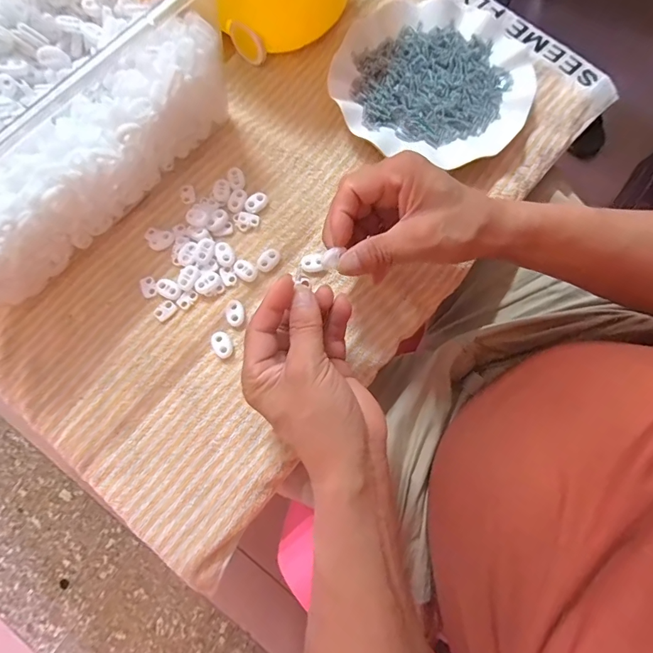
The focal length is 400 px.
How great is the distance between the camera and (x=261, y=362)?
0.27 metres

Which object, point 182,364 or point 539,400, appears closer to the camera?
point 539,400

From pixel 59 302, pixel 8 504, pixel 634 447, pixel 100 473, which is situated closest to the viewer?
pixel 634 447

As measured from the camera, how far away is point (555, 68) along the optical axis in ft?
1.32

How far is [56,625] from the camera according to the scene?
2.368 feet

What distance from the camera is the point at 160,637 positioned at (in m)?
0.71

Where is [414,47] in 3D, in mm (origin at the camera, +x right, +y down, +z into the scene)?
(86, -272, 387)

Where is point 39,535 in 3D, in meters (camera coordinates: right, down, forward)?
(-0.548, 0.400, 0.758)

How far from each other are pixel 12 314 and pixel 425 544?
40.2 cm

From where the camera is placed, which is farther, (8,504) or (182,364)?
(8,504)

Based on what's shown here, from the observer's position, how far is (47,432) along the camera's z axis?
319mm

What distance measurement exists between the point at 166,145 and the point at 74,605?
83.3cm

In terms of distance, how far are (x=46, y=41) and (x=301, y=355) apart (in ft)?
1.15

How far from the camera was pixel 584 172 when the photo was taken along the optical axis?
3.172ft

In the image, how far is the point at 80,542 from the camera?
756mm

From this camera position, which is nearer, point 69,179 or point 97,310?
point 69,179

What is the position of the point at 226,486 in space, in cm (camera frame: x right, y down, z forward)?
(-7.8, 12.4, 30.9)

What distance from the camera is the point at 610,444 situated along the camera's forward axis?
0.25 meters

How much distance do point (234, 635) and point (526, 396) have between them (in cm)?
72.3

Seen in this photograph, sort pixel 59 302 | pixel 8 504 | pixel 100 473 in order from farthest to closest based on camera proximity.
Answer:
pixel 8 504 → pixel 59 302 → pixel 100 473

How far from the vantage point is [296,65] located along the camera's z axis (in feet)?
1.31

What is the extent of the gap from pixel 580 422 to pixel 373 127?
29.6cm

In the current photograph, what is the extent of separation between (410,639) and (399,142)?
388 millimetres
